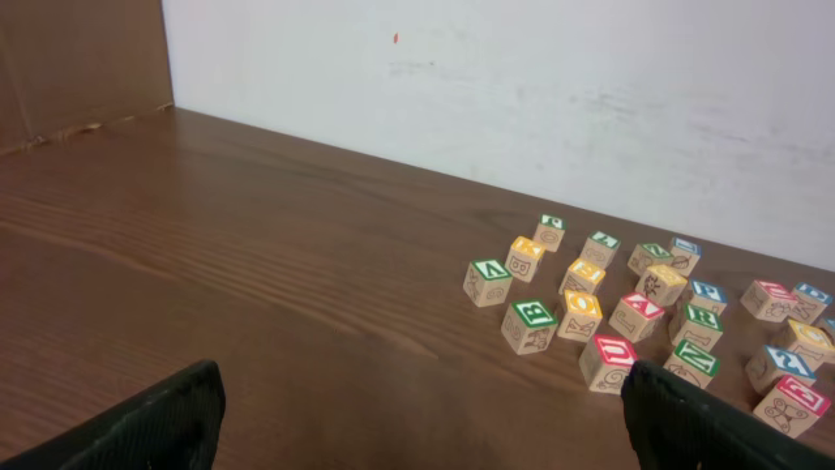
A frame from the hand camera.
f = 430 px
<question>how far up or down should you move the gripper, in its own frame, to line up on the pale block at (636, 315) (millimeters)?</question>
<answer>151 mm down</answer>
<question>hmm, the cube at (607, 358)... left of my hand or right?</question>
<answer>right</answer>
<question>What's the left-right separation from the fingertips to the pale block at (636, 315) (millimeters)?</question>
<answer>187 mm to the right</answer>
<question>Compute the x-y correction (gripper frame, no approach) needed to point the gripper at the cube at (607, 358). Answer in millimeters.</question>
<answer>137 mm to the right; 144 mm down</answer>
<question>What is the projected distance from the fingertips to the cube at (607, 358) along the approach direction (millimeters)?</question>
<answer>167 mm</answer>
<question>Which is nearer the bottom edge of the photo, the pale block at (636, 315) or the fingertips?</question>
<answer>the fingertips</answer>
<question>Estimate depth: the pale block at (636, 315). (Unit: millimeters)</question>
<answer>367 mm</answer>
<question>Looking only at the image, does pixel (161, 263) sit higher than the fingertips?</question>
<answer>yes</answer>
